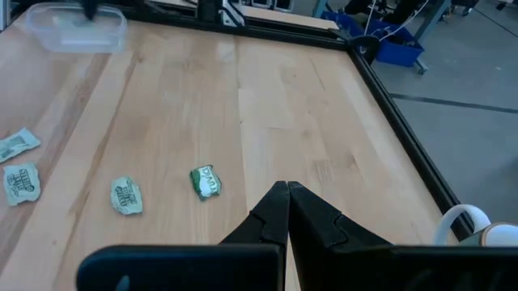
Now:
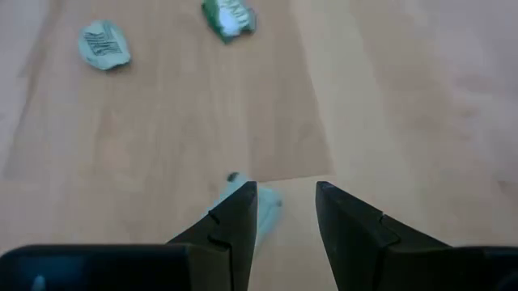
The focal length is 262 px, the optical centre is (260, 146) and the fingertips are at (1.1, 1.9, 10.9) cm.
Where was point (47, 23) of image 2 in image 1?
[90, 175]
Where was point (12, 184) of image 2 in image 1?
out of view
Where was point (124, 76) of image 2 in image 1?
[137, 220]
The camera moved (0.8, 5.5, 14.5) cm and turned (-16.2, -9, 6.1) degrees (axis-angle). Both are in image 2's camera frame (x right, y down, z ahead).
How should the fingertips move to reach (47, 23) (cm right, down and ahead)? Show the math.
In image 1: (90, 175)
Lens distortion: small
Without the rotation = (90, 175) rotated by (16.2, 9, -6.1) degrees = (143, 116)
Parallax in x = 143 - 47 = 96 px
Pixels from centre = 143 - 260 = -117 px
Depth = (focal length · move right - pixels from centre · move ahead) / parallax = (262 · 0.8 - (-117) · 14.5) / 96 = (209.6 - (-1696.5)) / 96 = 1906.1 / 96 = 19.9 cm
Right of the camera ≈ -16.4 cm
Down from the camera ≈ -9.5 cm
From the fingertips = (right, down, depth) - fingertips = (-16.4, -9.5, 19.9) - (1.1, 1.9, 10.9) = (-17.5, -11.4, 9.0) cm
Would closing now pinch that exact spot? no
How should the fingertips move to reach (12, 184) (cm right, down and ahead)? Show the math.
In image 1: out of view, so can't triangulate
Depth ≈ 14.3 cm
Right of the camera ≈ -13.7 cm
Down from the camera ≈ 2.1 cm
From the fingertips = (right, down, depth) - fingertips = (-13.7, 2.1, 14.3) - (1.1, 1.9, 10.9) = (-14.8, 0.2, 3.4) cm
Would closing now pinch that exact spot? no
